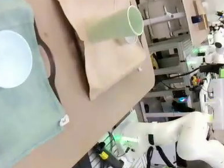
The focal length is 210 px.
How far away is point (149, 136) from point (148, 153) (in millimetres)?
197

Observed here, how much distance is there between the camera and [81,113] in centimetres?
60.9

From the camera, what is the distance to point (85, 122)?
0.620 metres

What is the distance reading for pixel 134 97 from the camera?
34.08 inches

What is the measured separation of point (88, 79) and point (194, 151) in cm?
49.6

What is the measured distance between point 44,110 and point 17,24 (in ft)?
0.695

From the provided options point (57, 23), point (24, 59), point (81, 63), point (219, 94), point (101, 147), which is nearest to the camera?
point (24, 59)

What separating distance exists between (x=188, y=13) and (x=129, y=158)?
163.8 centimetres

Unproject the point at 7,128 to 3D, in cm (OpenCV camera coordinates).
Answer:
(-21.8, 8.7, 40.2)

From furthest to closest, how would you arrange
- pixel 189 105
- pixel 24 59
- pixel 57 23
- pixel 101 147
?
1. pixel 189 105
2. pixel 101 147
3. pixel 57 23
4. pixel 24 59

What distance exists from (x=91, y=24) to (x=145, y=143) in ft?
1.949

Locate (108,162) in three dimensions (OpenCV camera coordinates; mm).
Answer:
(-18, 332, 864)

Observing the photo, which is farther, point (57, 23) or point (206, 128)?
point (206, 128)

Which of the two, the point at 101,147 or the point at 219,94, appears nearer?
the point at 101,147

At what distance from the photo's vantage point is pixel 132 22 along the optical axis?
63.6 cm

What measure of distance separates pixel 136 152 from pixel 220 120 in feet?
5.265

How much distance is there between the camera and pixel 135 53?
87.5cm

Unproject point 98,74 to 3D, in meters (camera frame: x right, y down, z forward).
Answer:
(-0.041, -0.031, 0.662)

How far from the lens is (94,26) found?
0.633m

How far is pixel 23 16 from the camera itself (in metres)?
0.449

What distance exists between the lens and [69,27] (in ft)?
1.968

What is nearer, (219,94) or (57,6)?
(57,6)

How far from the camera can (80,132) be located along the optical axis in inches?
23.51
